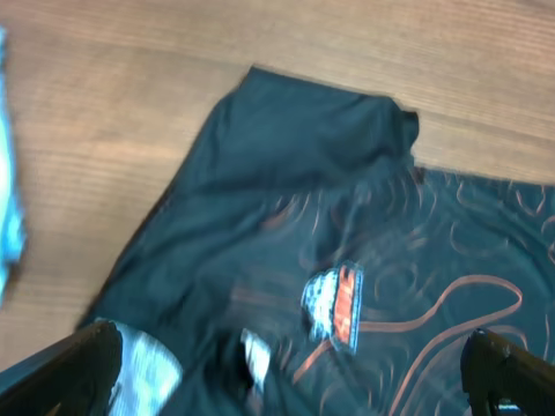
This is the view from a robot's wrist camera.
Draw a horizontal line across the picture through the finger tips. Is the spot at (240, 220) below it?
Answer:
No.
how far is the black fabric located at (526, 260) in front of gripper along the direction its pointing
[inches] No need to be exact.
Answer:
10 inches.
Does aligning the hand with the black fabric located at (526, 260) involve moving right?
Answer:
Yes.
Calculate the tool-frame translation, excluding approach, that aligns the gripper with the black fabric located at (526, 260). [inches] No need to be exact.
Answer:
9 inches right; 6 inches down.
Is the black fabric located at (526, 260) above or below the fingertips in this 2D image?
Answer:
Above.
